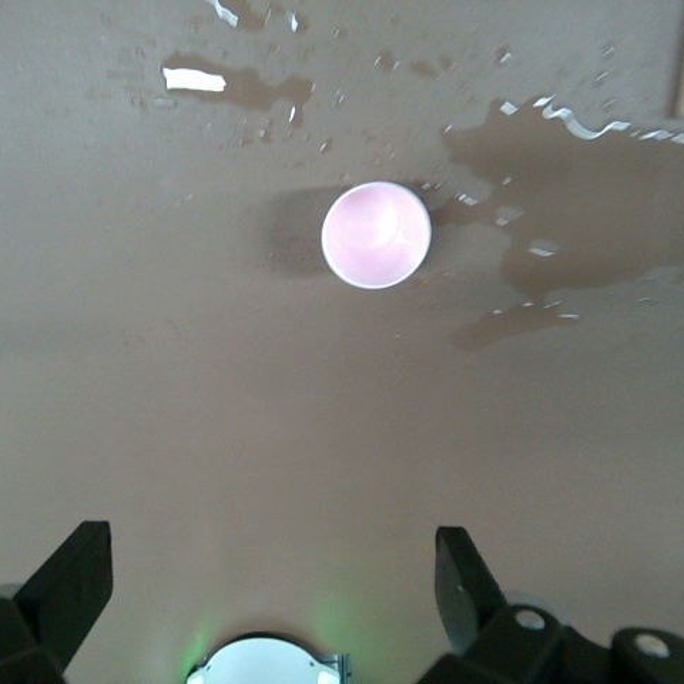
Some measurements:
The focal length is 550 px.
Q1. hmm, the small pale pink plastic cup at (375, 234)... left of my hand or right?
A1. right

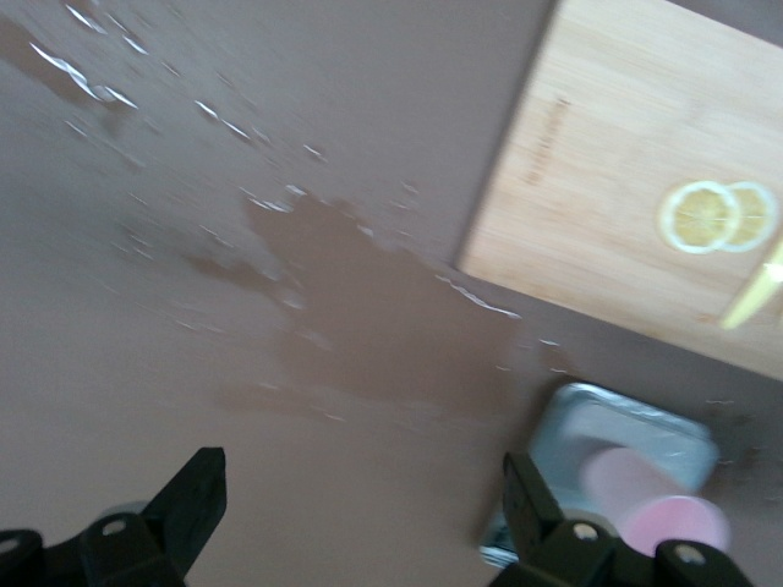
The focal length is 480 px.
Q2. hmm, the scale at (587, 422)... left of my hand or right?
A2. right

